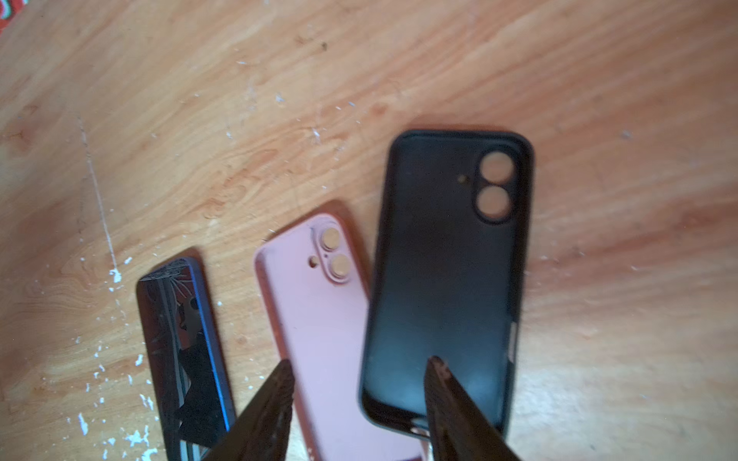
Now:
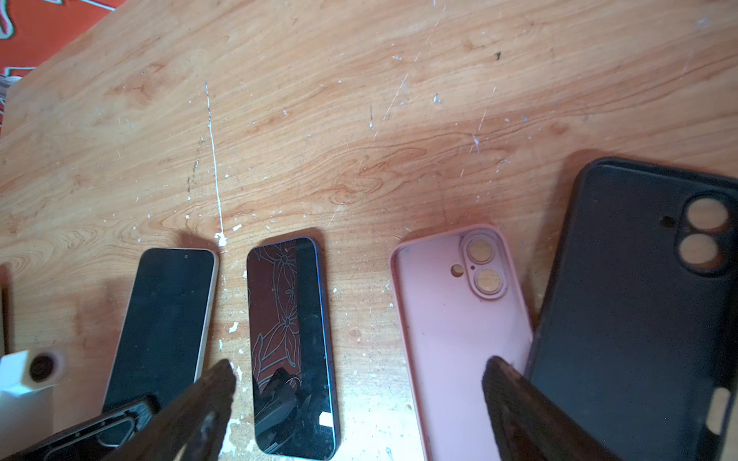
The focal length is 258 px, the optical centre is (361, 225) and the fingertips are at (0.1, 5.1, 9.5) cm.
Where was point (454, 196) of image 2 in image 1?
[304, 191]
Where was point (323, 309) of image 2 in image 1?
[207, 326]
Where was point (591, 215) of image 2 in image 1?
[405, 187]
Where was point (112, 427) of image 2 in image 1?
out of view
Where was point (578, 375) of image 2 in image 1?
[412, 337]
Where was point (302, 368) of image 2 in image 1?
[197, 386]
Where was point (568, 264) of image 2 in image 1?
[393, 238]
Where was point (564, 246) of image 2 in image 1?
[388, 222]
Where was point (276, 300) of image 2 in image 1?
[169, 324]
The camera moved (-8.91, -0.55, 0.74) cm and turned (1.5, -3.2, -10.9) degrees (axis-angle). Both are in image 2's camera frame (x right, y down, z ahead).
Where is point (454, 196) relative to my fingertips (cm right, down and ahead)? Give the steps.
Same point in image 1: (304, 191)
Lens distortion: small
With the camera's turn undone = (304, 191) rotated by (-1.5, 3.2, 10.9) degrees = (326, 189)
Parallax in x = 326 − 454 = -128 px
Pixels from centre = 326 − 361 = -35 px
Depth = (focal length × move right − pixels from centre × move ahead) / parallax = (258 × (-8.91) − (-35) × 0.74) / (-128) = (-2298.78 − (-25.9)) / (-128) = -2272.88 / (-128) = 17.8 cm
Right of the camera ≈ 6.4 cm
Down from the camera ≈ -1.8 cm
Offset = (right, down, depth) − fingertips = (6.4, -1.8, 17.8) − (0.1, 5.1, 9.5) = (6.3, -6.9, 8.3) cm
Between the fingers? no
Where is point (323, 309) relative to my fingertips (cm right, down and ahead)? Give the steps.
Same point in image 1: (207, 326)
Lens distortion: small
With the camera's turn undone = (207, 326) rotated by (-1.5, 3.2, 10.9) degrees = (208, 301)
Parallax in x = 208 − 323 = -115 px
Pixels from centre = 208 − 361 = -153 px
Depth = (focal length × move right − pixels from centre × move ahead) / parallax = (258 × (-8.91) − (-153) × 0.74) / (-115) = (-2298.78 − (-113.22)) / (-115) = -2185.56 / (-115) = 19.0 cm
Right of the camera ≈ -2.8 cm
Down from the camera ≈ 5.8 cm
Offset = (right, down, depth) − fingertips = (-2.8, 5.8, 19.0) − (0.1, 5.1, 9.5) = (-2.9, 0.7, 9.5) cm
Between the fingers? no
